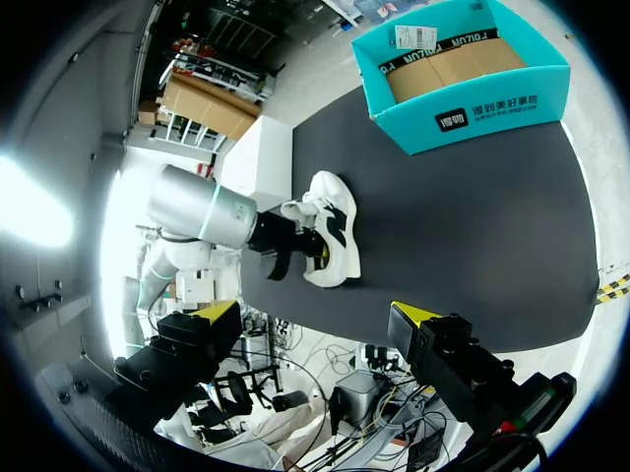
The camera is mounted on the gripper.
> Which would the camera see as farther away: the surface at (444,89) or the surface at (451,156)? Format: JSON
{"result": "surface at (451,156)"}
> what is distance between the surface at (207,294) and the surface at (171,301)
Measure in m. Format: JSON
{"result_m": 0.91}
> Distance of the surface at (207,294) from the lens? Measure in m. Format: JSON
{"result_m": 3.39}
